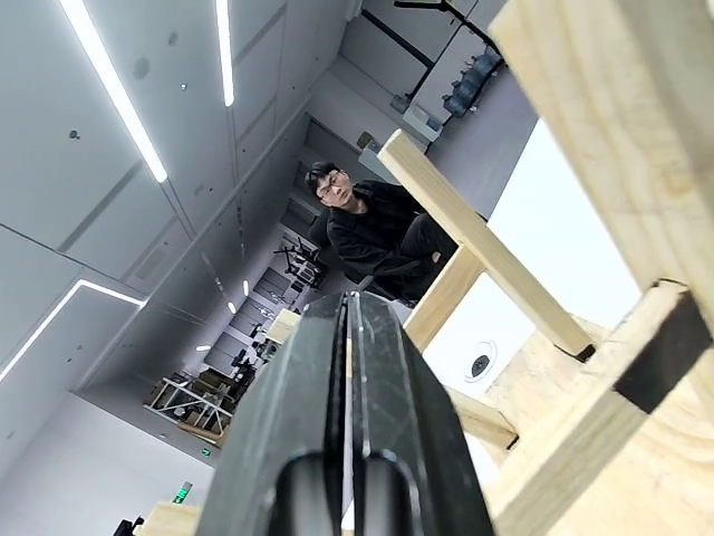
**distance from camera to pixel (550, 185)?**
Roughly 50.0 centimetres.

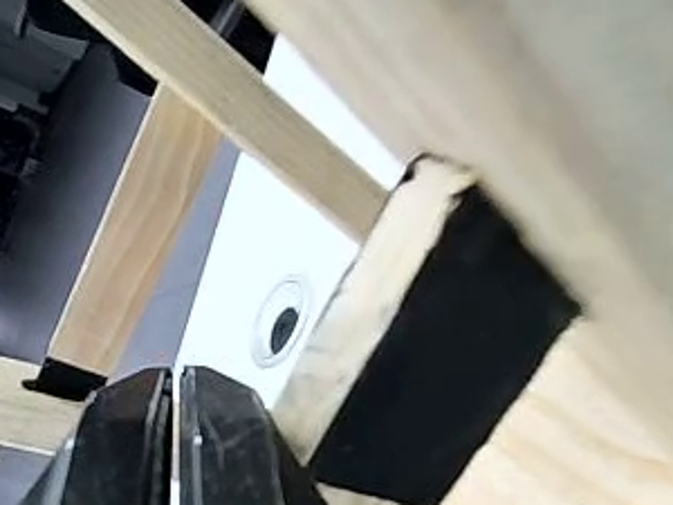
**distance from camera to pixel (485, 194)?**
Roughly 8.3 centimetres.

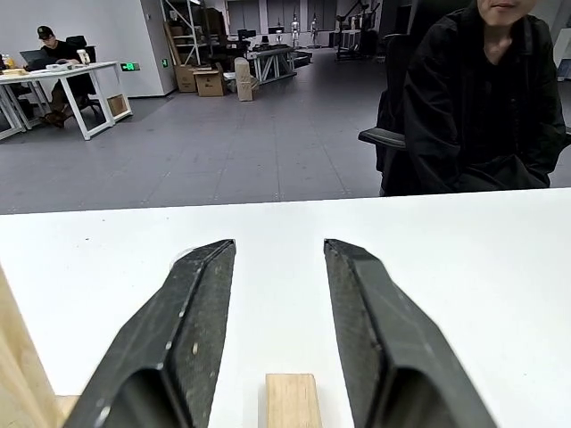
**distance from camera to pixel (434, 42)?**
Roughly 81.5 centimetres.

